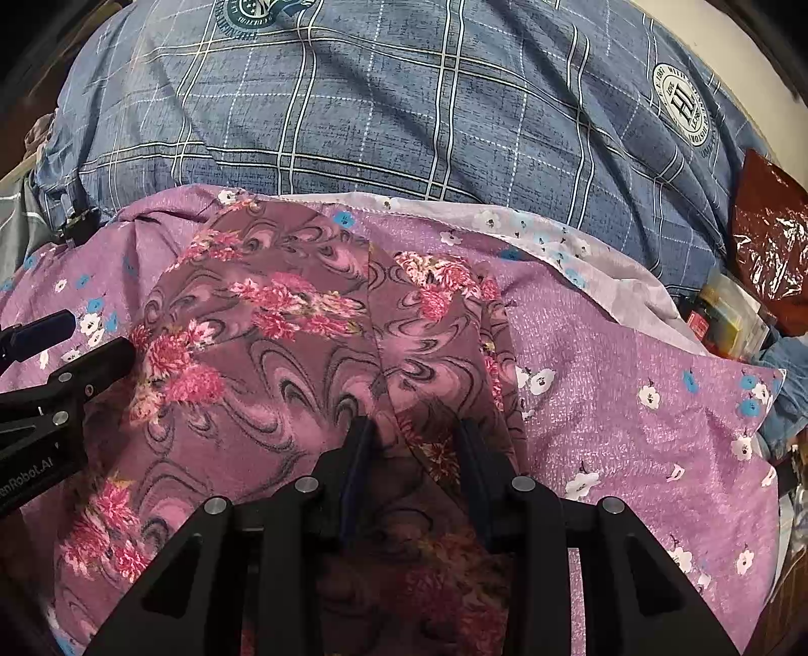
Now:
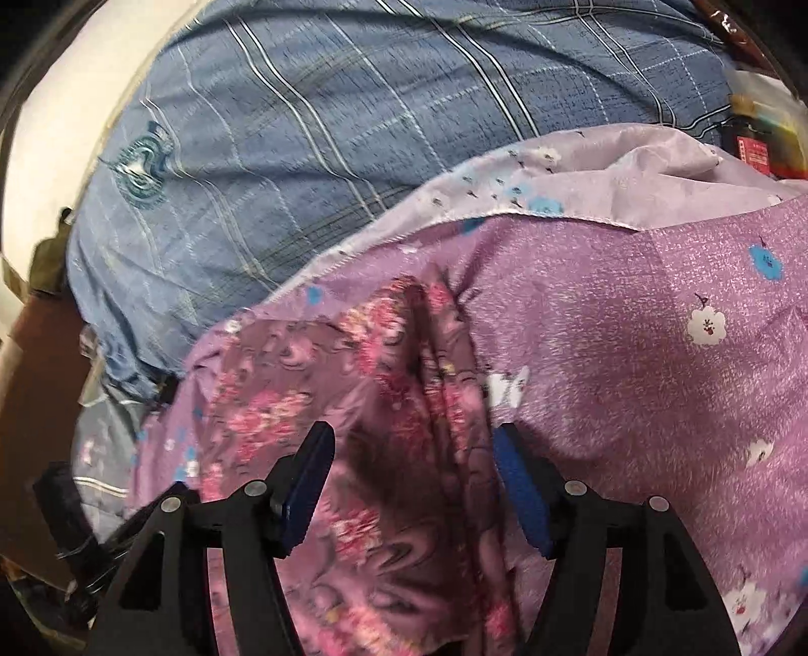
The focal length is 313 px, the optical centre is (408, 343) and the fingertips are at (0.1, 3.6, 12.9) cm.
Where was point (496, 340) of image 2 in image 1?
[521, 343]
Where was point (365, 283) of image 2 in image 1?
[396, 242]
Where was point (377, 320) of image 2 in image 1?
[450, 277]
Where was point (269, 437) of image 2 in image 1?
[311, 326]
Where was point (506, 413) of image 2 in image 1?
[527, 396]
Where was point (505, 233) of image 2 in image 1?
[540, 277]
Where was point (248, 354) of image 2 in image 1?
[267, 228]
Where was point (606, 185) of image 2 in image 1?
[613, 289]
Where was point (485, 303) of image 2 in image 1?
[520, 314]
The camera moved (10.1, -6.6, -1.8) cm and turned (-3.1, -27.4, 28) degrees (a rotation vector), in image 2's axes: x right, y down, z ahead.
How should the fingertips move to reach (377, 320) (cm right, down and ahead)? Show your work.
In image 1: (450, 277)
Lens distortion: small
Without the rotation = (450, 277) rotated by (3.1, 27.4, -28) degrees = (570, 191)
Parallax in x = 570 - 377 = 193 px
Pixels from centre = 570 - 408 = 162 px
Depth = (focal length * move right - pixels from centre * move ahead) / parallax = (313 * 10.1 - 162 * (-1.8)) / 193 = (3161.3 - (-291.6)) / 193 = 3452.9 / 193 = 17.9 cm
Right of the camera = (x - centre x) * depth / focal length = (377 - 408) * 17.9 / 313 = -1.8 cm
Down from the camera = (y - centre y) * depth / focal length = (320 - 343) * 17.9 / 313 = -1.3 cm
Offset = (right, down, depth) - fingertips = (-1.8, -1.3, 17.9) - (0.1, 3.6, 12.9) = (-1.9, -4.9, 5.0) cm
If I closed now, would that point be between the fingertips? no
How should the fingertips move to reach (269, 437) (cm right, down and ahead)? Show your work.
In image 1: (311, 326)
Lens distortion: noticeable, but triangulation still works here
Without the rotation = (311, 326) rotated by (3.1, 27.4, -28) degrees = (458, 320)
Parallax in x = 458 - 269 = 189 px
Pixels from centre = 458 - 408 = 50 px
Depth = (focal length * move right - pixels from centre * move ahead) / parallax = (313 * 10.1 - 50 * (-1.8)) / 189 = (3161.3 - (-90)) / 189 = 3251.3 / 189 = 17.2 cm
Right of the camera ~ -8.5 cm
Down from the camera ~ 5.7 cm
Offset = (right, down, depth) - fingertips = (-8.5, 5.7, 17.2) - (0.1, 3.6, 12.9) = (-8.6, 2.1, 4.3) cm
If I closed now, would that point be between the fingertips? no
